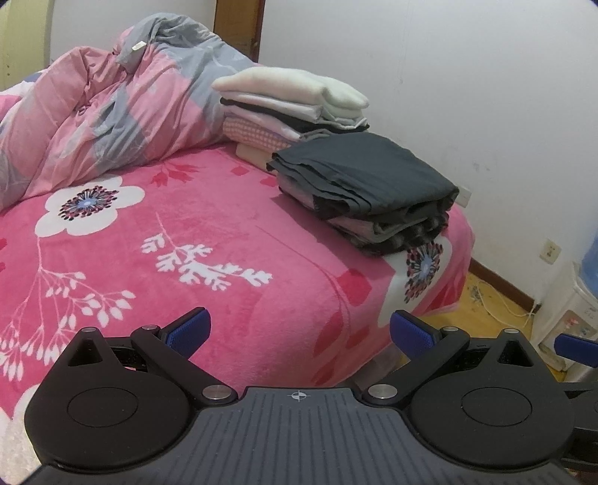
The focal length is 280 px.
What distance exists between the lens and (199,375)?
0.07 m

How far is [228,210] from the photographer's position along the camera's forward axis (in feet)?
1.44

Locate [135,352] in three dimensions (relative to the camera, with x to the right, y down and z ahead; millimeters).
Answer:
(-57, 37, 81)

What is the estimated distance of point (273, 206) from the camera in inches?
18.29

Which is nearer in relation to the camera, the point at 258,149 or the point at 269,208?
the point at 269,208

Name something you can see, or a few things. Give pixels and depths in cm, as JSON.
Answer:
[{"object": "bed", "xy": [232, 238], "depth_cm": 37.7}, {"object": "rumpled pink-and-grey quilt", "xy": [111, 111], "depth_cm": 48.7}]

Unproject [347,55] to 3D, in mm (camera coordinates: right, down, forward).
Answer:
(253, -1015, 1229)

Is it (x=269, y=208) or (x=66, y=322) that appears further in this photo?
(x=269, y=208)

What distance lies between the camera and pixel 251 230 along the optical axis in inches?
15.73

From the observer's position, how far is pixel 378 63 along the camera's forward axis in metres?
1.13

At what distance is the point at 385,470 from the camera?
0.121 ft

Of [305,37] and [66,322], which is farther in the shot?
[305,37]

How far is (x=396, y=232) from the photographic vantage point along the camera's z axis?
389 mm

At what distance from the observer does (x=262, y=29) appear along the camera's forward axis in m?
1.55

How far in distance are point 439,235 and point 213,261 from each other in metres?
0.39

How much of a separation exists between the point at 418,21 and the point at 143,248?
54.73 inches

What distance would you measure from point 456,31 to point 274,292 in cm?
129.4

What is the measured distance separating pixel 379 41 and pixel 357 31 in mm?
149
